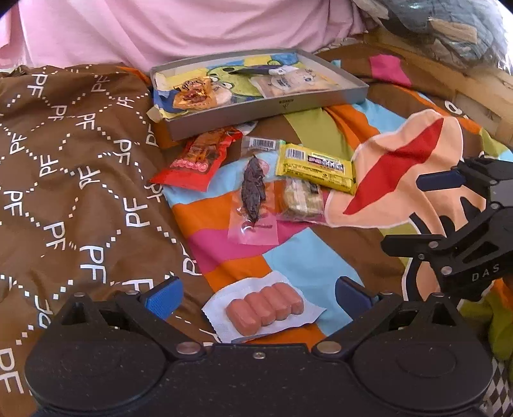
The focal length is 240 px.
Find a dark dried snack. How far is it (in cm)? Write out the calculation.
Pixel: (253, 189)
Opposite edges: (241, 191), (264, 188)
Size in the image = √((264 - 241)² + (191 - 188)²) = 23 px
Real size ≈ 2.7 cm
Depth = focal length · real size / size in the image = 240 · 2.7 / 23 = 28.2 cm
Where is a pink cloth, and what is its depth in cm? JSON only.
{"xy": [141, 34], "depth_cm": 33.0}
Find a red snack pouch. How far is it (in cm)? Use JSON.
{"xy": [193, 170], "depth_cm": 26.0}
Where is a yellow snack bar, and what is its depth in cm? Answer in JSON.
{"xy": [301, 162], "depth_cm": 29.7}
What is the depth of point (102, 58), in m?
0.315
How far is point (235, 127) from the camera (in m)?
0.322
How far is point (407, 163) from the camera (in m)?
0.305
